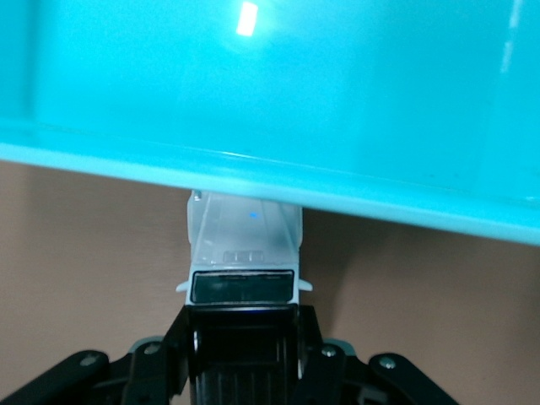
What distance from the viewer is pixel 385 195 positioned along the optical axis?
0.552 ft

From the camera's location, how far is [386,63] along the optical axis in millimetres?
171

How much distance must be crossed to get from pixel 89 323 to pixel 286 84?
0.181 metres

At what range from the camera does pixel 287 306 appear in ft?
0.421

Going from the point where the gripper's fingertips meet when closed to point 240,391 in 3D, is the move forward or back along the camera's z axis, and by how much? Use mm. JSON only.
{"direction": "back", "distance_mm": 38}

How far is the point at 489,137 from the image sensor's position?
0.172 metres

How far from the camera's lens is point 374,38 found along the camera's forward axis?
0.169 m

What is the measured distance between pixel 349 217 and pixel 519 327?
0.377 feet

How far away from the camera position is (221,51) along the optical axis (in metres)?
0.175

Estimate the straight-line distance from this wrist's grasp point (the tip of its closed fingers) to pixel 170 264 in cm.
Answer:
5.9

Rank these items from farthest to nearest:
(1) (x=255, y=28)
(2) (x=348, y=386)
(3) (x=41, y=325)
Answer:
(3) (x=41, y=325), (1) (x=255, y=28), (2) (x=348, y=386)

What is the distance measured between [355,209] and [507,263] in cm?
9.4

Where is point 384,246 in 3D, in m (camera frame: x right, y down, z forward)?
(0.063, 0.024, 0.182)

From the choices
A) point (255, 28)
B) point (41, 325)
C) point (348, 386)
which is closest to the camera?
point (348, 386)

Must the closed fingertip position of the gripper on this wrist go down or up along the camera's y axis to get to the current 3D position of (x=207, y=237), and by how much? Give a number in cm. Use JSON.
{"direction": "up", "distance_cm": 4.5}

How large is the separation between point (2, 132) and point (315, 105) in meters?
0.164

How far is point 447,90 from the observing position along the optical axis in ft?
0.559

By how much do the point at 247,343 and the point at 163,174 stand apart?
0.296ft

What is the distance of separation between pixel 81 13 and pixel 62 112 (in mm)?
53

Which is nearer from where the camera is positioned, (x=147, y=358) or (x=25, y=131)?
(x=147, y=358)

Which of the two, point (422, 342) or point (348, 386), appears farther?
point (422, 342)

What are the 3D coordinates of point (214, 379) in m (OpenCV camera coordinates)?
(-0.022, 0.068, 0.125)

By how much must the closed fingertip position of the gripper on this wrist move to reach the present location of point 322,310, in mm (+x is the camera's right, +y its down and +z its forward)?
(40, 1, 23)

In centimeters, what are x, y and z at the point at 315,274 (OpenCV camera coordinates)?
(2.5, 4.0, 18.5)

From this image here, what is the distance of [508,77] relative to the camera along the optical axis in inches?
6.62

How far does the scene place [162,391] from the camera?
9.0 cm

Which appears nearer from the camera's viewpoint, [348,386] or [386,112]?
[348,386]
